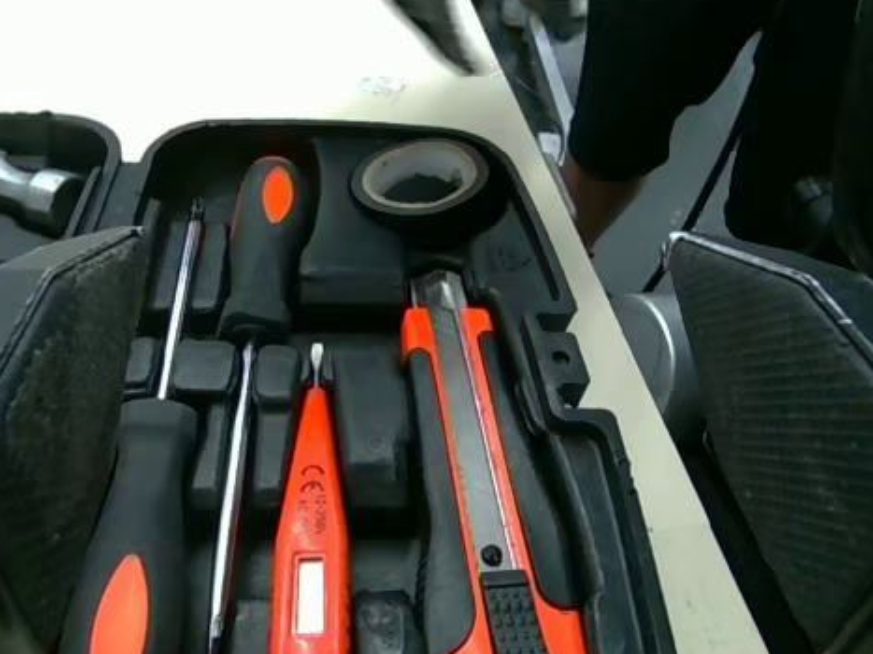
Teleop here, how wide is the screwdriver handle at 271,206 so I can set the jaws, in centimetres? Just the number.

2.4

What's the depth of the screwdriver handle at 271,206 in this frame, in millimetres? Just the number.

261

